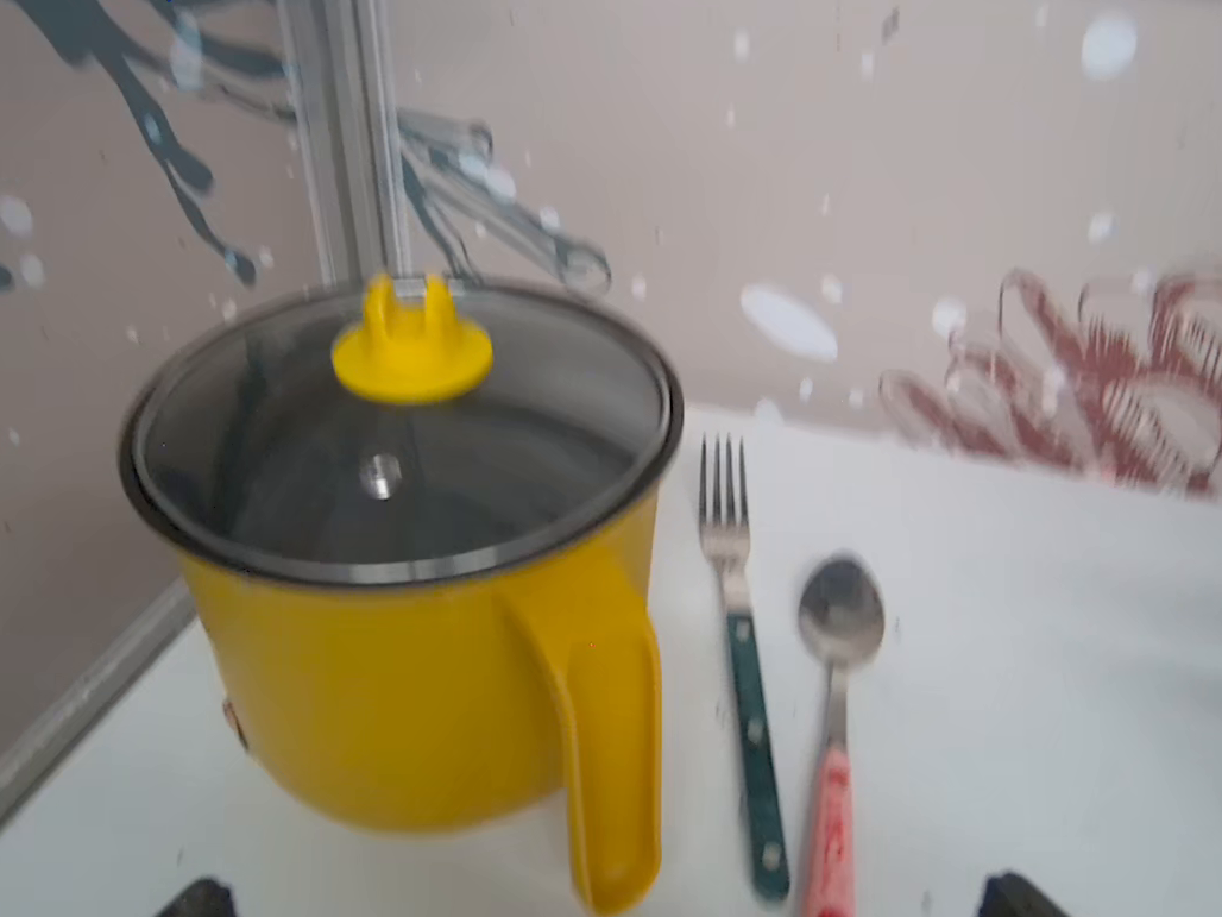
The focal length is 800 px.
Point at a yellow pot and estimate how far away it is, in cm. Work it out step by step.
Location: (395, 495)
Edge pixels: (187, 581), (643, 604)
Size in the image = √((643 - 187)² + (604 - 581)²) = 457 px
True size ≈ 12.0 cm
Distance from the camera = focal length · true size / size in the image = 800 · 12.0 / 457 = 21.0 cm
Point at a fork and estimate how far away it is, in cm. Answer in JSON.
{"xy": [719, 456], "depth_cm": 45.4}
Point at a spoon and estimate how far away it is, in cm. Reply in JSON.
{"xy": [838, 614], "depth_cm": 34.1}
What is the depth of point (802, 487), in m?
0.44
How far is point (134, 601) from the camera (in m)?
0.40
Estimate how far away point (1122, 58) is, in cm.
38.6
